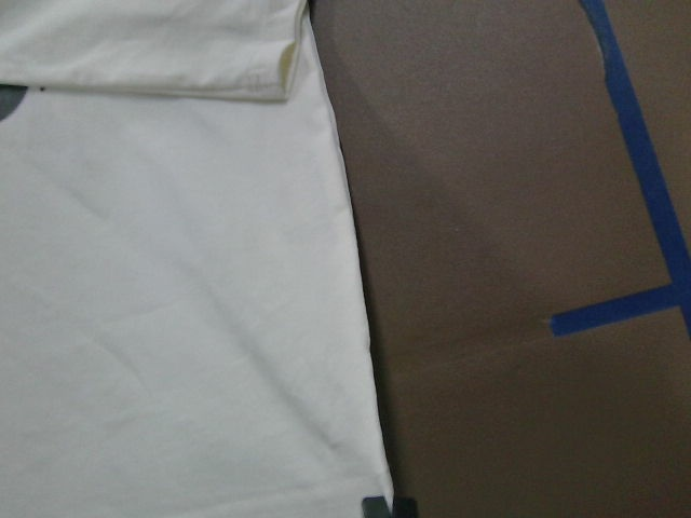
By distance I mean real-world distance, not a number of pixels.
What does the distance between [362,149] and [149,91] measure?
12.8 centimetres

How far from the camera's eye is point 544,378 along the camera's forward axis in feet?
0.744

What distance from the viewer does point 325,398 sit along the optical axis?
239 mm

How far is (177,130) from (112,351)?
4.99 inches

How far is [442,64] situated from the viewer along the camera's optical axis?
24.3cm

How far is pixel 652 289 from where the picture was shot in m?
0.218

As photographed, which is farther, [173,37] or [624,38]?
[173,37]

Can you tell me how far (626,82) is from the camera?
223mm

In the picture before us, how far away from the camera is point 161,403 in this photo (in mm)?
264

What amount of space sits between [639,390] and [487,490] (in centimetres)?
8.1

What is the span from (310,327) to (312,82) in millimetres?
125

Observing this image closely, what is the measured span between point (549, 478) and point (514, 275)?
0.305 ft

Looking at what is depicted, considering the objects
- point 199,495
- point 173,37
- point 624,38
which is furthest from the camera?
point 173,37

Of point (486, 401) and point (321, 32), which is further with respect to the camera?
point (321, 32)

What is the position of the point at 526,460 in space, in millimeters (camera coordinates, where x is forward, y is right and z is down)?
(228, 82, 93)

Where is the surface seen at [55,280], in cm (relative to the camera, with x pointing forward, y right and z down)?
(28.7, -16.8, 1.3)

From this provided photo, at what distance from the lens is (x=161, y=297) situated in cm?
27.2

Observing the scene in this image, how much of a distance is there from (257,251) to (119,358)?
0.097m

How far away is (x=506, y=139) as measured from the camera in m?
0.235

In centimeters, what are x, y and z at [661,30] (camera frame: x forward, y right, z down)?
(22.0, 14.0, -10.1)

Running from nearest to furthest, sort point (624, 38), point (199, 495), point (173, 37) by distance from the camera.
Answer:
1. point (624, 38)
2. point (199, 495)
3. point (173, 37)

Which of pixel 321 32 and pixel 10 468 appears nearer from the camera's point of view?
pixel 321 32

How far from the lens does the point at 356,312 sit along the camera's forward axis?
0.244m
